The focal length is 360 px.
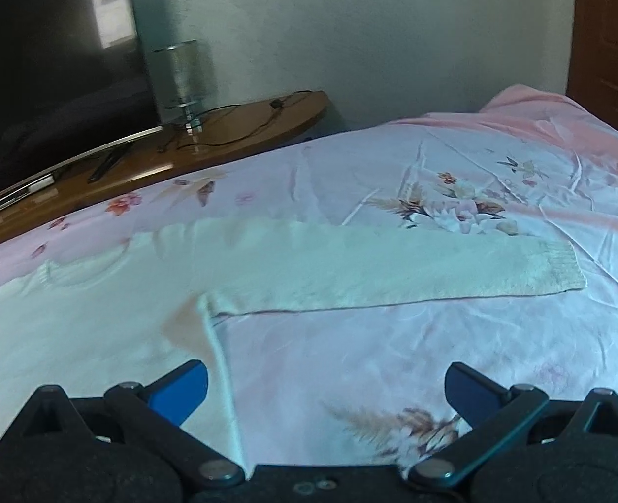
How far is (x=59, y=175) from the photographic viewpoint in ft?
3.100

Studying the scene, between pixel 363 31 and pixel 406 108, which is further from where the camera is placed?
pixel 406 108

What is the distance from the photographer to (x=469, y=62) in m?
1.185

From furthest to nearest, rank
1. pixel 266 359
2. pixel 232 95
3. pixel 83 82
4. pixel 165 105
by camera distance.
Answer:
1. pixel 232 95
2. pixel 165 105
3. pixel 83 82
4. pixel 266 359

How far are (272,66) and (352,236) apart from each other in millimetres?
940

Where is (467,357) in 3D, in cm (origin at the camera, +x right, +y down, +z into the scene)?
(12.4, 8.2, 25.9)

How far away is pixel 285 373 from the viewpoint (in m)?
0.271

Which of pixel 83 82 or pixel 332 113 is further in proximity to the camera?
pixel 332 113

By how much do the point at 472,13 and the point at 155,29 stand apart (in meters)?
1.127

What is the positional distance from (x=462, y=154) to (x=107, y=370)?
55.1 cm

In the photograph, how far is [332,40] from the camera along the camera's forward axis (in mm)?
1082

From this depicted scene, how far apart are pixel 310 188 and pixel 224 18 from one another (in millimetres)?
865

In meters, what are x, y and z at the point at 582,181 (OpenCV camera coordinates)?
(0.413, -0.115, 0.435)

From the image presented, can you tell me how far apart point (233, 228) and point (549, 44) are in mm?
1625

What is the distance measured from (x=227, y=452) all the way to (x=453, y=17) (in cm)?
145.0

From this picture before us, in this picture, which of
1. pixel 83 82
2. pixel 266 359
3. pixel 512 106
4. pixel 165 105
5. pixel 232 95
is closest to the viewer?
pixel 266 359

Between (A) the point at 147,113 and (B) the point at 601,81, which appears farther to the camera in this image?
(B) the point at 601,81

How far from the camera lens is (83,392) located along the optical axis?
0.263 metres

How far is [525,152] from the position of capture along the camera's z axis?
520 mm

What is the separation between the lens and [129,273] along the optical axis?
1.278 ft

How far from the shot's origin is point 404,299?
1.040 feet

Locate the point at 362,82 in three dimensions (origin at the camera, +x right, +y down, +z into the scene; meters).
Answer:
(0.182, -0.598, 1.185)

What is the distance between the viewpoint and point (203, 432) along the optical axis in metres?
0.231
